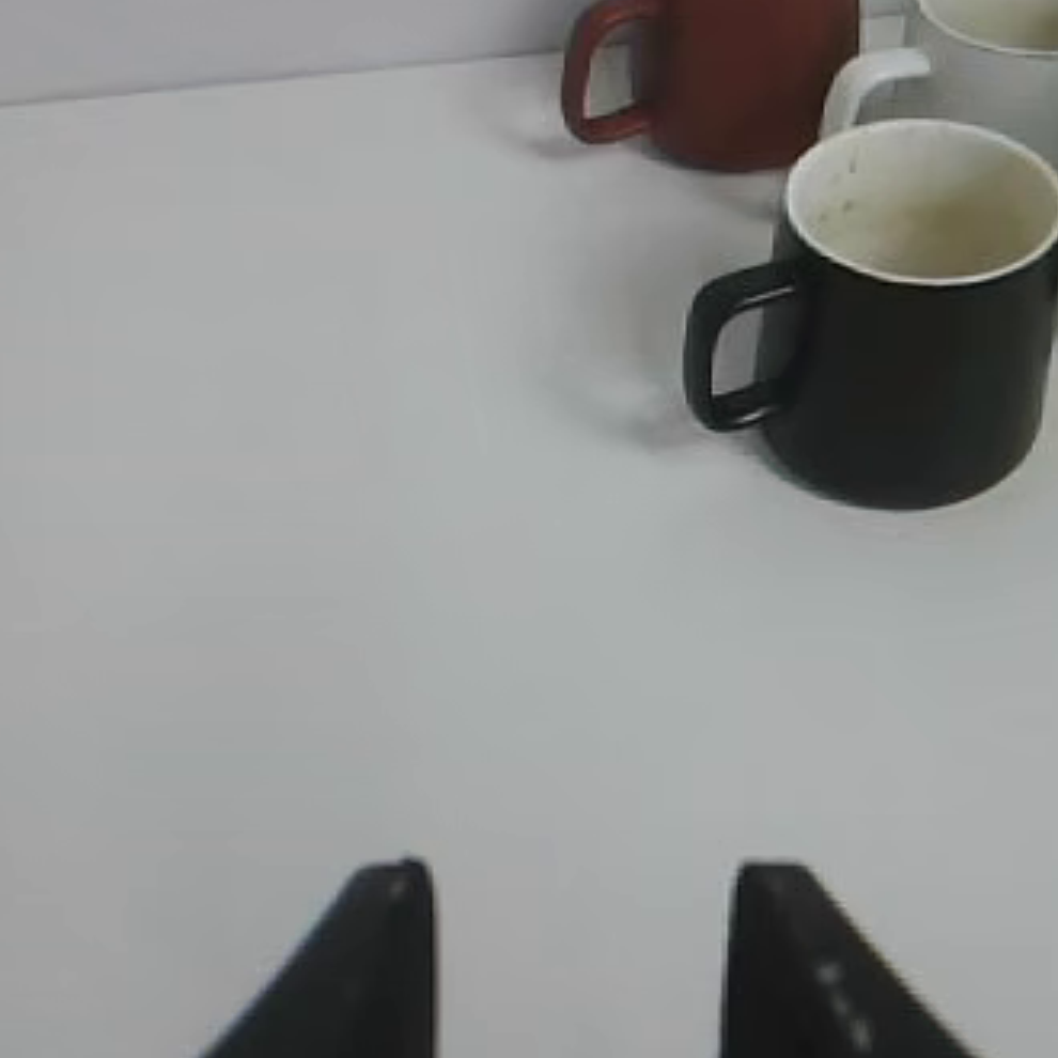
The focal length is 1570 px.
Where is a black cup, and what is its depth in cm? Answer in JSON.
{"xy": [921, 319], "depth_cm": 43.3}
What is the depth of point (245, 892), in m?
0.409
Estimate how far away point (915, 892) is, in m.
0.399
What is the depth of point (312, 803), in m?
0.427
